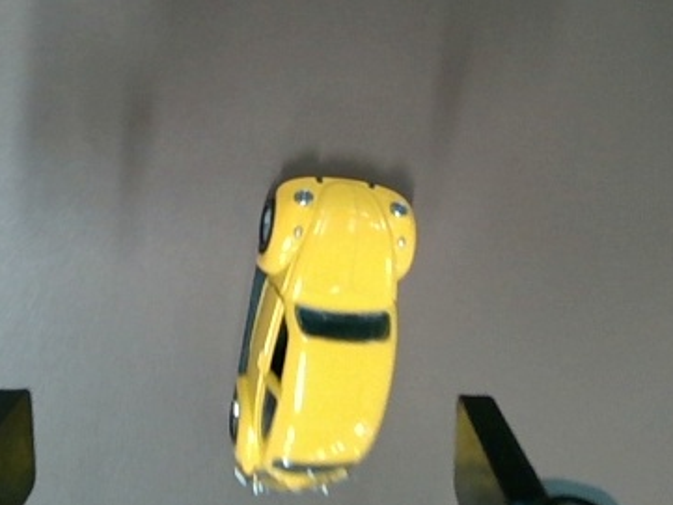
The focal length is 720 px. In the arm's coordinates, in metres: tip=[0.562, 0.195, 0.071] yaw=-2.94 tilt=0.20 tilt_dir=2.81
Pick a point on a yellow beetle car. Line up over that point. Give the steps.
Yellow beetle car: at (334, 237)
Where the gripper would land: (223, 278)
Offset right in the picture ≈ 0.032 m
Offset up in the picture ≈ 0.021 m
Picture right, in the arm's axes = (cos(yaw), sin(yaw)) = (cos(-2.94), sin(-2.94)) = (-0.980, -0.200)
Picture up, in the arm's axes = (-sin(yaw), cos(yaw)) = (0.200, -0.980)
Move = offset right × picture right + offset up × picture up = 0.032 × (-0.980, -0.200) + 0.021 × (0.200, -0.980) = (-0.027, -0.027) m
Goal = tip + move = (0.562, 0.195) + (-0.027, -0.027) = (0.535, 0.168) m
Distance to move = √((-0.027)² + (-0.027)²) = 0.038 m
Lined up already (within 0.02 m)? 0.038 ≥ 0.02, so no
